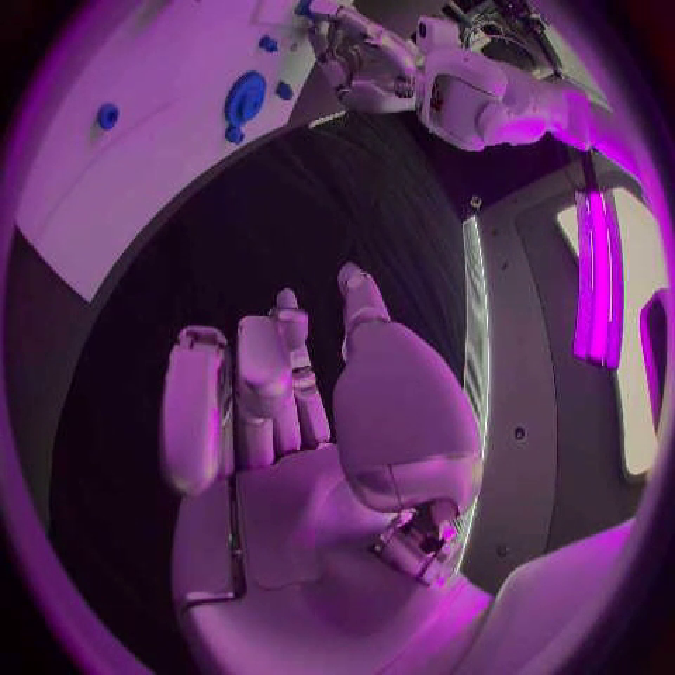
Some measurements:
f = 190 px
Measured from the camera, the farther of the point at 454,152 and the point at 369,186 is the point at 454,152.
The camera is separated from the point at 390,215 by 1017 mm.
Of the point at 460,186 and the point at 371,239, the one farther from the camera is the point at 460,186.
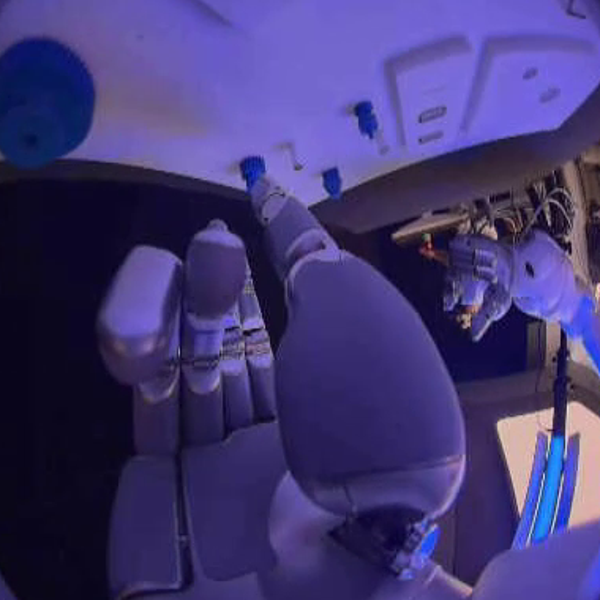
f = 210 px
Measured from the camera, the farther of the point at 403,146 and the point at 360,97 is the point at 403,146.
The camera is separated from the point at 207,157 by 137 mm.
Of the point at 359,119 and the point at 430,225, the one farther from the camera is the point at 430,225.
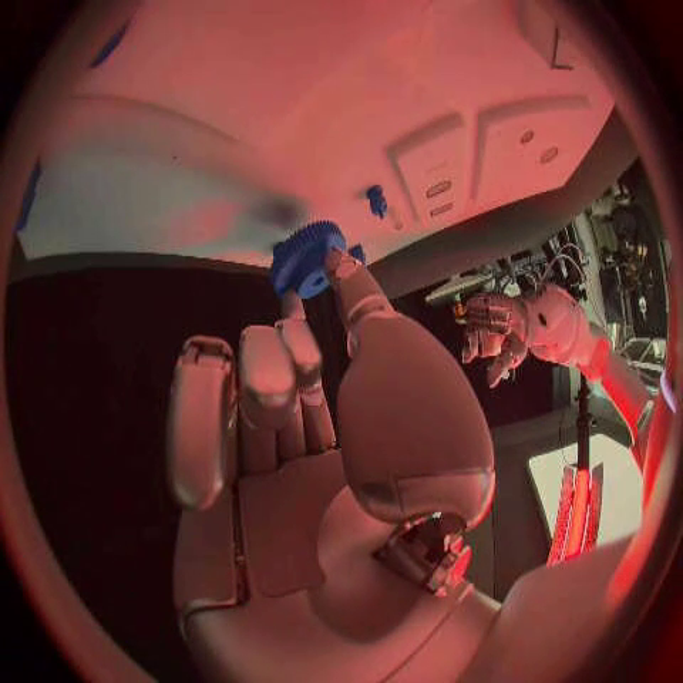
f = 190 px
Measured from the camera, the farther of the point at 207,155 and the point at 377,174 is the point at 377,174.
The camera is separated from the point at 337,221 by 164 mm.
Of the point at 386,178 and the point at 407,198, the one farther from the camera is the point at 407,198.
